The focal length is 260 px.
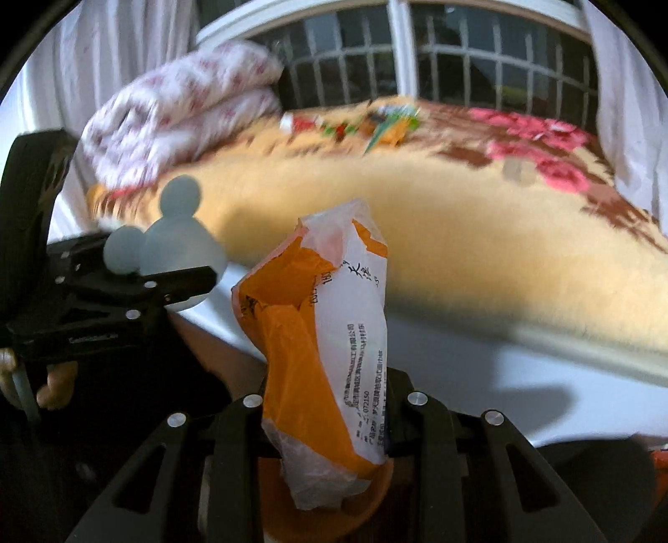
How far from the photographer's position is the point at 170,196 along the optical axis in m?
0.124

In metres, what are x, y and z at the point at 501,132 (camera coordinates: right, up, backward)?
(0.377, 0.359, -0.413)

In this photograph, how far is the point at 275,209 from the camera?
0.751 feet

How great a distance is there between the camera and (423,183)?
23.9 centimetres

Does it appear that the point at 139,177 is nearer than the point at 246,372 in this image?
Yes

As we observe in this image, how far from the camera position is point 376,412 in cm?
7.7

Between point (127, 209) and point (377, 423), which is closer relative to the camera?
point (377, 423)

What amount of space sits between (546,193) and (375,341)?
12.80 inches

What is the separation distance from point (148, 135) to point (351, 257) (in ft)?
2.100

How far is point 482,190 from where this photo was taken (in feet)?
0.738

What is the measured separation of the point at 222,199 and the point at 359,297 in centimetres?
24.0

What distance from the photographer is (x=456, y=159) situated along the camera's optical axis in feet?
1.027

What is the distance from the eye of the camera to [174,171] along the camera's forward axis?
0.415 metres

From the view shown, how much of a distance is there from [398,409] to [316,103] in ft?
3.578

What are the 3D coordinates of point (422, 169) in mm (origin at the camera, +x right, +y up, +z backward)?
(107, 149, -282)

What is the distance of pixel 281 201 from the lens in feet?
0.771

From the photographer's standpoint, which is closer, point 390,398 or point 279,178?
point 390,398

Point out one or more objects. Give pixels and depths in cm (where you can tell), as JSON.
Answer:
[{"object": "wrapper", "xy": [325, 333], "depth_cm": 8.4}, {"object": "bin", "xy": [334, 513]}]
